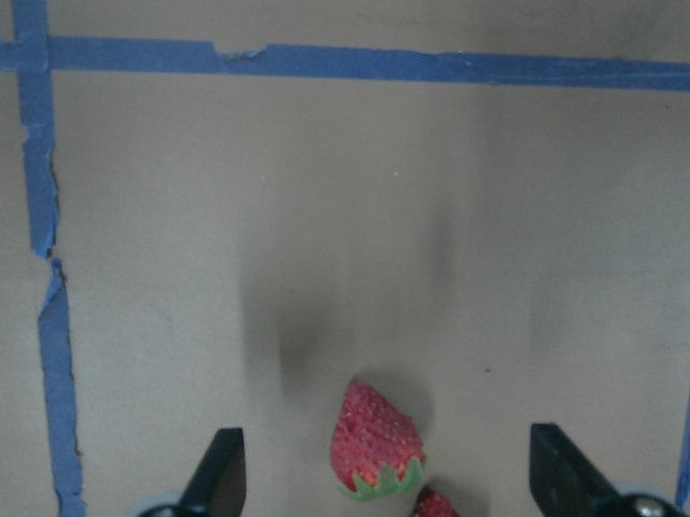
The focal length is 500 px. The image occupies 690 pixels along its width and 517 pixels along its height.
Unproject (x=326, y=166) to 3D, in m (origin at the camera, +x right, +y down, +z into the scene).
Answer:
(-0.007, -0.032, 0.170)

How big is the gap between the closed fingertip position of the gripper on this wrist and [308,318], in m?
0.048

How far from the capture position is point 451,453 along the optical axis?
19.6 centimetres

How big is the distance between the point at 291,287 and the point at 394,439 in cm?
6.2

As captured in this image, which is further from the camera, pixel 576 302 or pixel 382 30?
pixel 576 302

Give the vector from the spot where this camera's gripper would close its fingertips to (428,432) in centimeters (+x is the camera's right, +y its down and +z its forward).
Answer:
(1.9, 0.9, 3.3)

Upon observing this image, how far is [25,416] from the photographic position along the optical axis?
6.71 inches

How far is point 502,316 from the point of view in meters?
0.188

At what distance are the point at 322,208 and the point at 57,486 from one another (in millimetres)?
136

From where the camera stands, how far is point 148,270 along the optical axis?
6.62 inches

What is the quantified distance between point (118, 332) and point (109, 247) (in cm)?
2.9

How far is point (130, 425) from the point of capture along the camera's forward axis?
176mm

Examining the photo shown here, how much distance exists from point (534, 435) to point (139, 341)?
0.427 ft

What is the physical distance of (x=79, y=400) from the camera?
0.172 meters

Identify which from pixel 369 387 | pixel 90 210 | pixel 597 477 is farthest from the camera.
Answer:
pixel 369 387

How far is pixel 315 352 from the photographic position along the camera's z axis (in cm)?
18.1

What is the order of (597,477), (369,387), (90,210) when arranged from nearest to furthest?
(597,477), (90,210), (369,387)

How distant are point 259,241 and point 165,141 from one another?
44 millimetres

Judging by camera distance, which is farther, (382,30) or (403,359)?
(403,359)

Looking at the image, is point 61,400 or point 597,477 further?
point 61,400

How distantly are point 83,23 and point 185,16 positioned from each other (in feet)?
0.102

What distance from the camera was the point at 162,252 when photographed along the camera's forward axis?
168 mm

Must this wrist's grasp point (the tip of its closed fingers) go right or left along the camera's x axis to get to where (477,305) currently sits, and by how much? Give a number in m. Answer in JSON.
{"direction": "right", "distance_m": 0.036}

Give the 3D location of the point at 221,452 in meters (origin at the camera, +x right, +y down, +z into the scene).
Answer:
(-0.033, 0.051, 0.131)

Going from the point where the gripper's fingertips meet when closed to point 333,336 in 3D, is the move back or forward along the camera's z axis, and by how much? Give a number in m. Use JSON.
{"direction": "forward", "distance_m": 0.021}

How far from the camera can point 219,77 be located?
0.529 feet

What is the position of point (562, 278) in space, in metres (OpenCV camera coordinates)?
(0.081, 0.007, 0.189)
